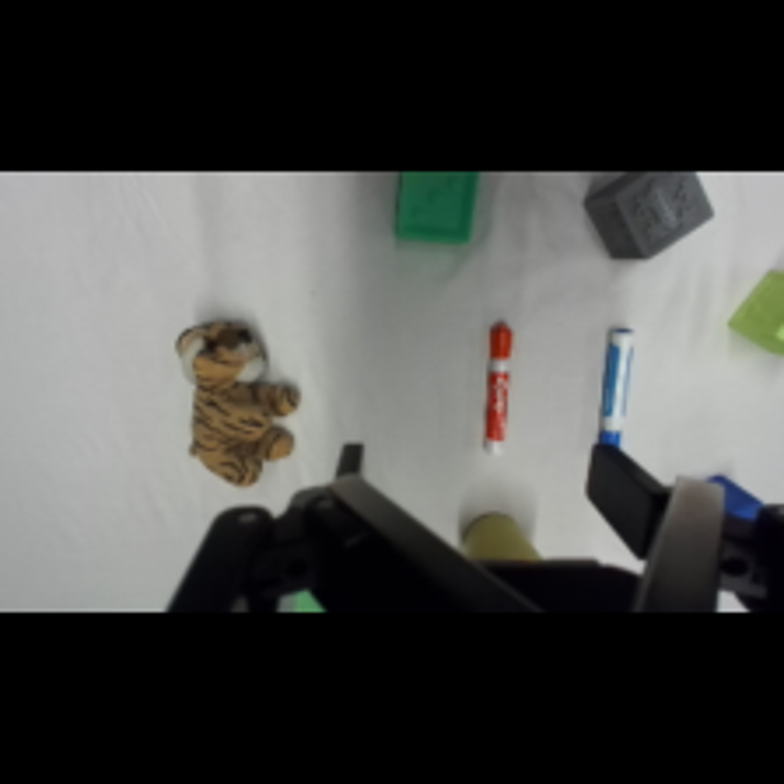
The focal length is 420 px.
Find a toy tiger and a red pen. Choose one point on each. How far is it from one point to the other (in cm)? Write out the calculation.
Toy tiger: at (232, 404), depth ≈ 35.4 cm
Red pen: at (498, 383), depth ≈ 40.0 cm
Difference in the image plane ≈ 23.5 cm
Depth difference = 40.0 - 35.4 = 4.6 cm
Total distance = sqrt(difference in the image plane^2 + depth difference^2) = sqrt(23.5^2 + 4.6^2) = 23.9 cm
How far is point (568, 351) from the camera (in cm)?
40.3
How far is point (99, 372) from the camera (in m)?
0.397
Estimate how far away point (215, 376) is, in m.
0.351
